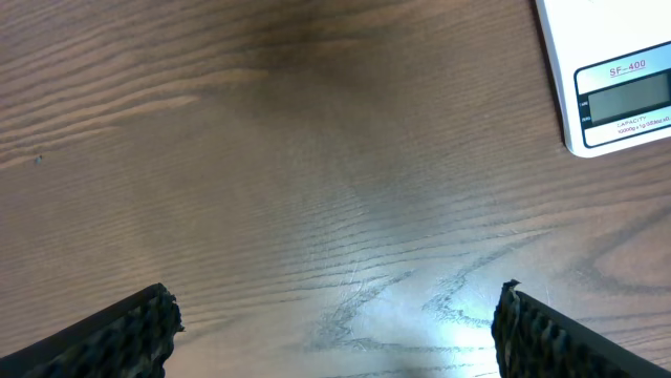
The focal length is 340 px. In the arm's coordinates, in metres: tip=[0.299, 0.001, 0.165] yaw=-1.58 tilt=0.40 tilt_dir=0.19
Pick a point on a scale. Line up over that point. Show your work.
Scale: pixel (606, 35)
Where the gripper would land: (355, 219)
Error right in the picture ~ 0.162 m
Error up in the picture ~ 0.128 m
Picture right, in the arm's axes = (cos(yaw), sin(yaw)) = (cos(-1.58), sin(-1.58)) = (-0.009, -1.000)
Picture up, in the arm's axes = (-sin(yaw), cos(yaw)) = (1.000, -0.009)
Move = error right * picture right + error up * picture up = 0.162 * (-0.009, -1.000) + 0.128 * (1.000, -0.009) = (0.127, -0.163) m
Target = tip + move = (0.299, 0.001) + (0.127, -0.163) = (0.426, -0.162) m
Length of the move = sqrt(0.127**2 + (-0.163)**2) = 0.207 m
Lined up before the move (within 0.02 m)? 0.207 >= 0.02, so no
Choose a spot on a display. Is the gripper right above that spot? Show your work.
Display: pixel (644, 93)
Where the gripper would land: (355, 219)
Error right in the picture ~ 0.191 m
Error up in the picture ~ 0.093 m
Picture right, in the arm's axes = (cos(yaw), sin(yaw)) = (cos(-1.58), sin(-1.58)) = (-0.009, -1.000)
Picture up, in the arm's axes = (-sin(yaw), cos(yaw)) = (1.000, -0.009)
Move = error right * picture right + error up * picture up = 0.191 * (-0.009, -1.000) + 0.093 * (1.000, -0.009) = (0.091, -0.192) m
Target = tip + move = (0.299, 0.001) + (0.091, -0.192) = (0.390, -0.191) m
Length of the move = sqrt(0.091**2 + (-0.192)**2) = 0.212 m
Lined up (within 0.02 m)? 0.212 >= 0.02, so no
